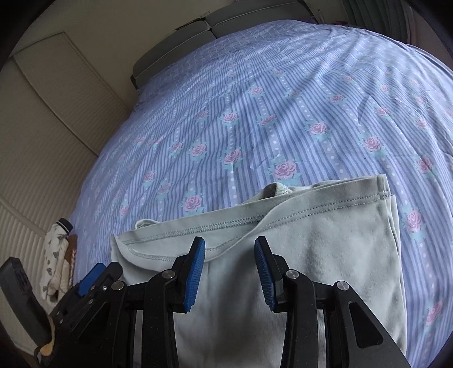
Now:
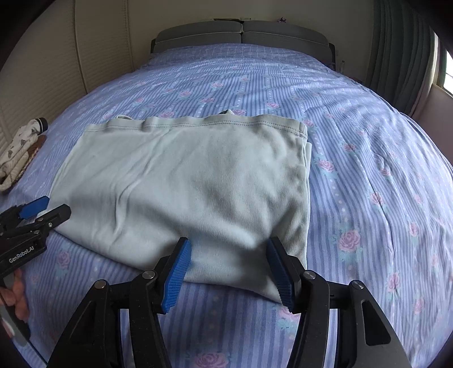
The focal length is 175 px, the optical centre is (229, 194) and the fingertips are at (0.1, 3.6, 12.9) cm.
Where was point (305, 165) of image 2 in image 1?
[397, 247]
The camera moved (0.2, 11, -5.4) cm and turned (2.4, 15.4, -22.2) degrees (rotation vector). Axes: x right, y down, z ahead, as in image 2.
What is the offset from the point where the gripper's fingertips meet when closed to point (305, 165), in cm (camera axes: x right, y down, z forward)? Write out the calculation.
Same point in image 1: (397, 247)
Lens distortion: too large to triangulate
Depth by eye ≈ 15.4 cm
Right of the camera ≈ 7.3 cm
Down from the camera ≈ -2.8 cm
Offset = (right, down, depth) - fingertips = (7.3, -2.8, 15.4) - (0.1, 3.6, 12.9) = (7.2, -6.4, 2.5) cm
Between the fingers? no
